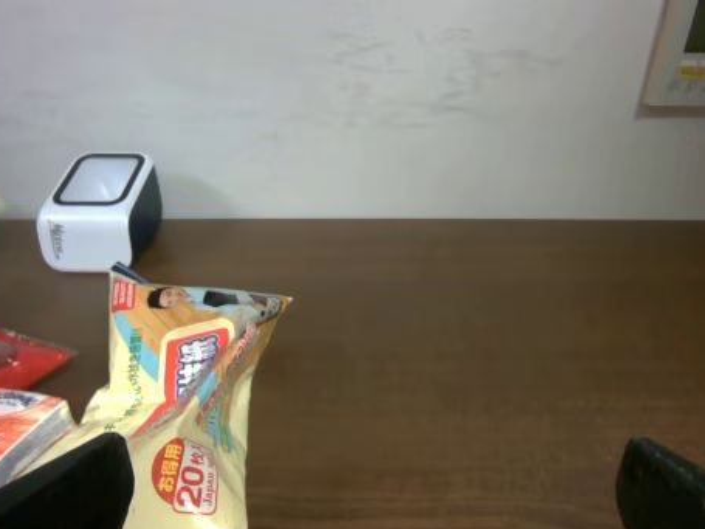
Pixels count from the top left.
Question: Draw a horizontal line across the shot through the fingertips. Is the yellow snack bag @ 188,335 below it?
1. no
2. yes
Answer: 1. no

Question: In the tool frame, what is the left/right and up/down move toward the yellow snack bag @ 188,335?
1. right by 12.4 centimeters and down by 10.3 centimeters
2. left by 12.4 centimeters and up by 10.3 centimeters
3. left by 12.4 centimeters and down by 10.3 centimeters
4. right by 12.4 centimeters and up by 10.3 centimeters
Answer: 3. left by 12.4 centimeters and down by 10.3 centimeters

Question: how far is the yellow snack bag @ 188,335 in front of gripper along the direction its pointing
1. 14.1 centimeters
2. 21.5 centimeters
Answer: 2. 21.5 centimeters

